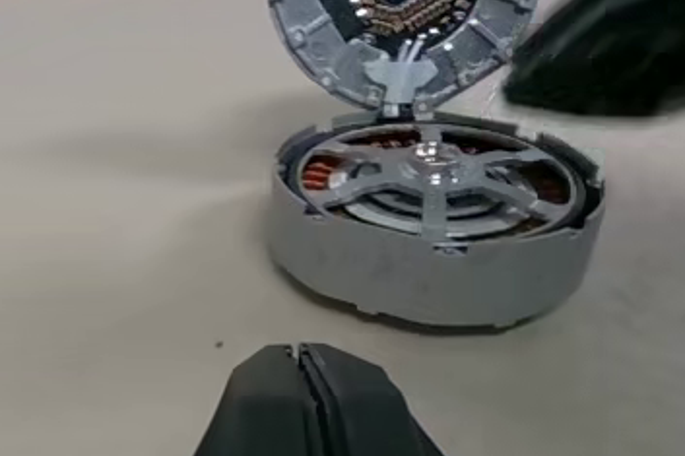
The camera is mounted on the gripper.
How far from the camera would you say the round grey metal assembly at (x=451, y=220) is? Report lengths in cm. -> 20.6 centimetres
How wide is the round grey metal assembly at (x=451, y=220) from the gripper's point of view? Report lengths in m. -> 0.089 metres
